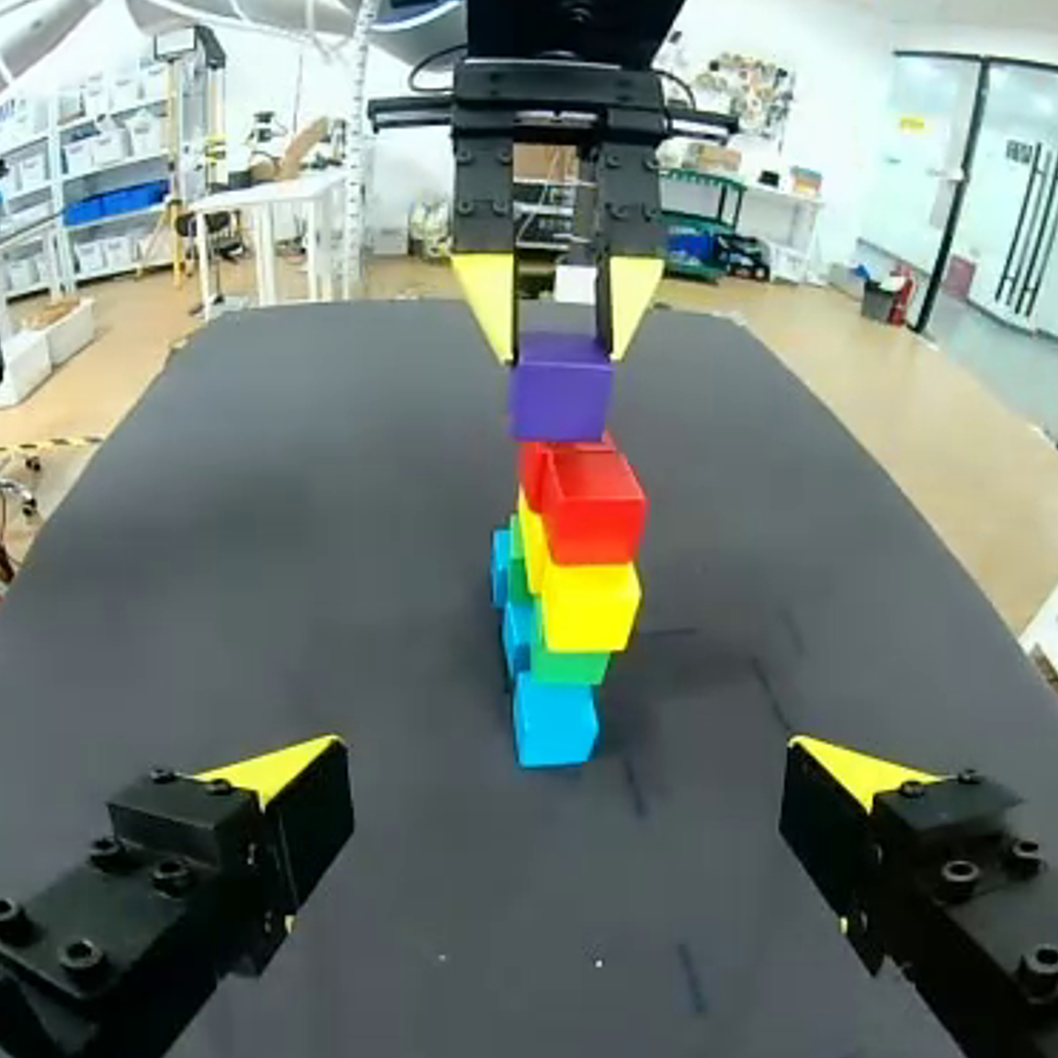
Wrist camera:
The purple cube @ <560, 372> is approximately 3.1 cm in width.
